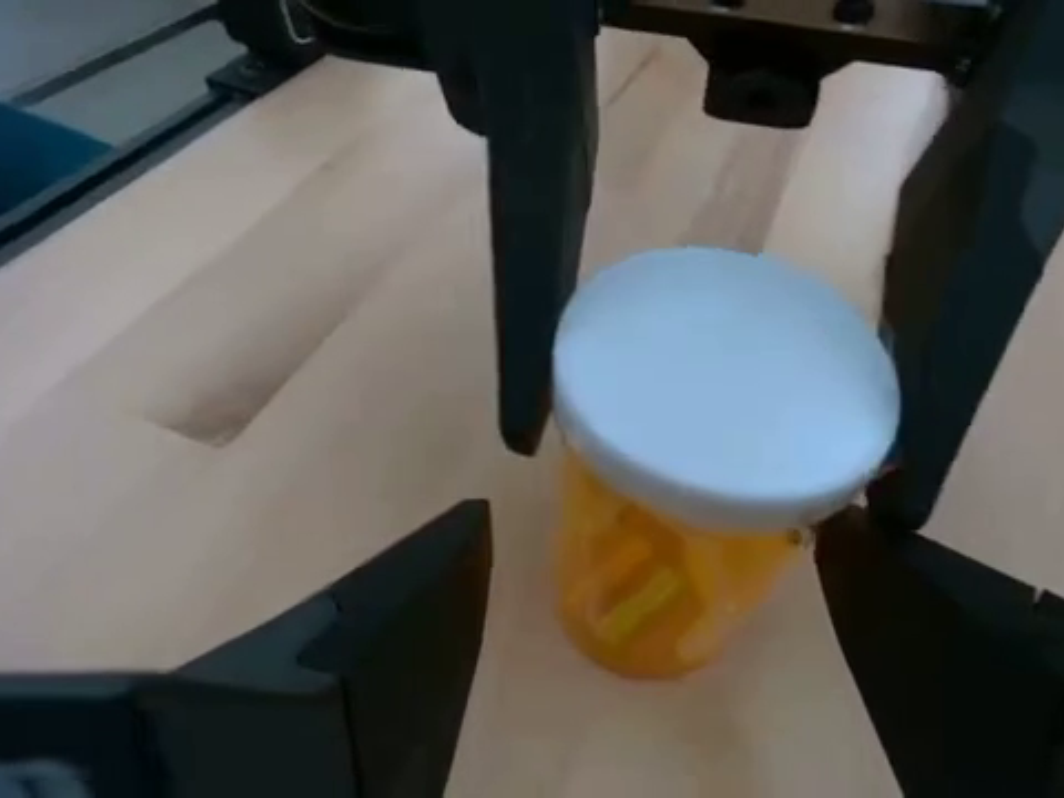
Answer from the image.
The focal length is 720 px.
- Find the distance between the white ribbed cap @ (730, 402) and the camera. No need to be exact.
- approximately 9 cm
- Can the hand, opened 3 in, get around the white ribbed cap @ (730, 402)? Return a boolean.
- true
